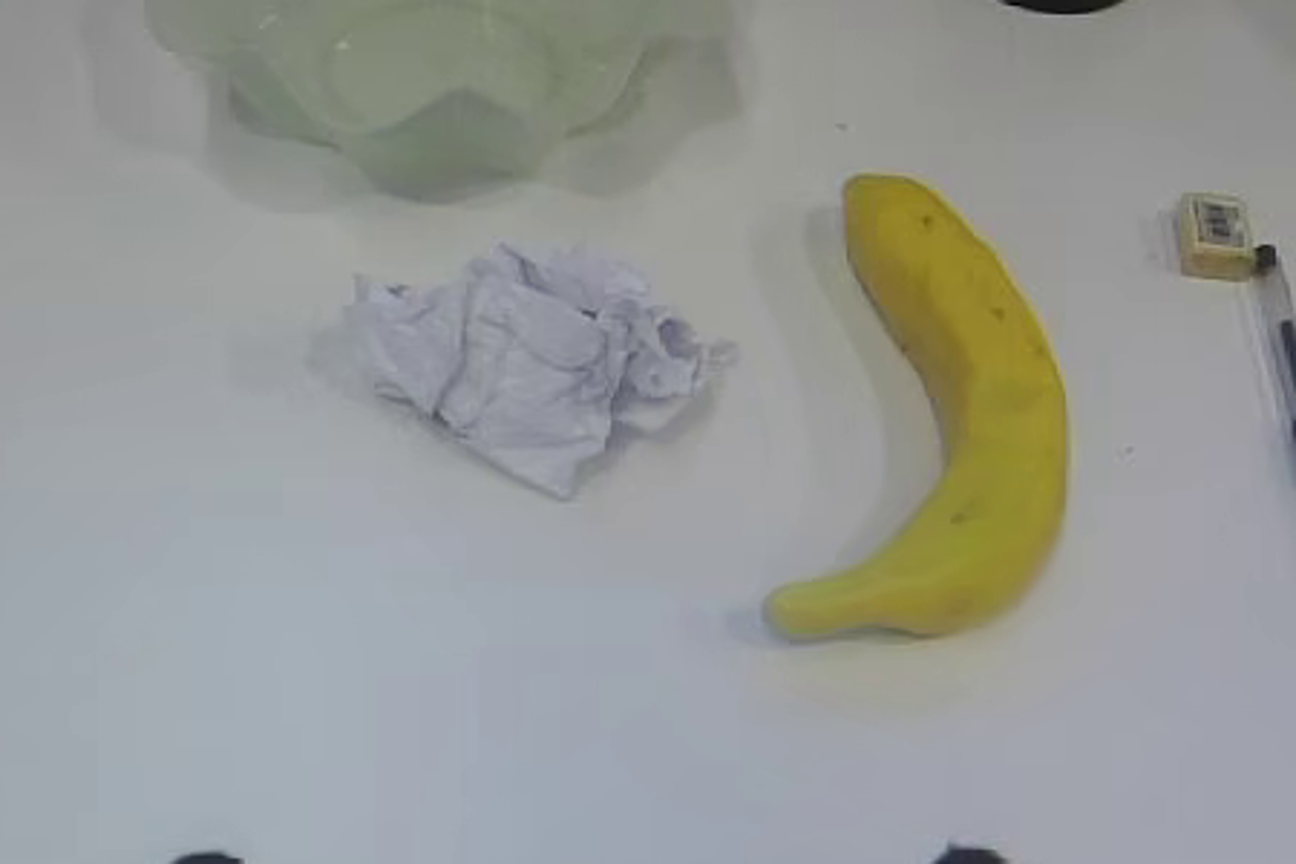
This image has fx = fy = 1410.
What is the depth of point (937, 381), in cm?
44.9
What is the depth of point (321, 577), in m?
0.42
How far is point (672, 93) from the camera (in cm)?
55.8
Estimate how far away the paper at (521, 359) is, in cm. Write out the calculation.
Physical size ~ 6.9 cm
Opposite edges: (469, 448), (584, 255)
Size in pixels = sqrt((584 - 469)**2 + (448 - 255)**2) = 225 px
Depth = focal length * physical size / size in pixels = 1410 * 6.9 / 225 = 43.2 cm
